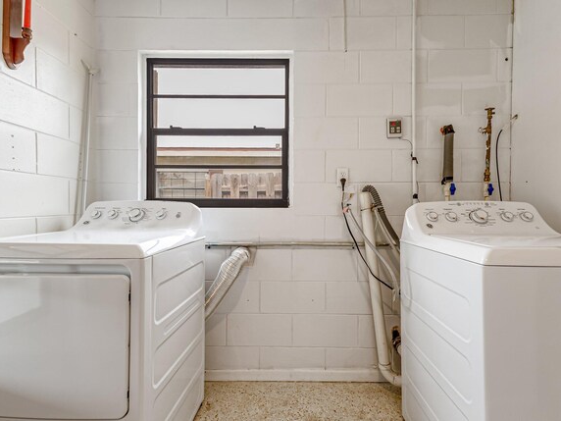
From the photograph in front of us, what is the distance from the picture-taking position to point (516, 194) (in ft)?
5.94

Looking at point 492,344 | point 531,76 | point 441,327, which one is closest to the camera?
point 492,344

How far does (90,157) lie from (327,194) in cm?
143

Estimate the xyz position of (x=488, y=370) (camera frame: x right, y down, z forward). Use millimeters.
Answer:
(573, 439, 864)

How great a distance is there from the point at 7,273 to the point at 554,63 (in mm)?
2447

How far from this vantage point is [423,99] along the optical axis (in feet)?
6.09

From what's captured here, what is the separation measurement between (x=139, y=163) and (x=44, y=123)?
51 cm

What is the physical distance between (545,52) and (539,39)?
0.10 metres

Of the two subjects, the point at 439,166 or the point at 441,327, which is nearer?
the point at 441,327

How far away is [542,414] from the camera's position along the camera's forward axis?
851 mm

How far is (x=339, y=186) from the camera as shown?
187 centimetres

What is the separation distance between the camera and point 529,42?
171 centimetres

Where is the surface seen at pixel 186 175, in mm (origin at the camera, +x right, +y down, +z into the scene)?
(-602, -227, 2022)

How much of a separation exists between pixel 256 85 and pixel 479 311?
1715 mm

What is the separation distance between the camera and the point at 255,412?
1.58 meters

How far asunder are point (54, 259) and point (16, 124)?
2.61 feet

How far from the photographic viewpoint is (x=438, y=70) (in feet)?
6.08

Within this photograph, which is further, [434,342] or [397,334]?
[397,334]

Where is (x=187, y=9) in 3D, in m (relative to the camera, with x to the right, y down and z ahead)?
(-0.55, -1.20, 1.87)

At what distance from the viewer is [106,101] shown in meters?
1.90

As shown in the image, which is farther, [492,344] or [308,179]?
[308,179]

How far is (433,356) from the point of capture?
1.20 m

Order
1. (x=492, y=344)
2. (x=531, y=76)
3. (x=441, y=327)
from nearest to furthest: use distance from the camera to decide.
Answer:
(x=492, y=344), (x=441, y=327), (x=531, y=76)
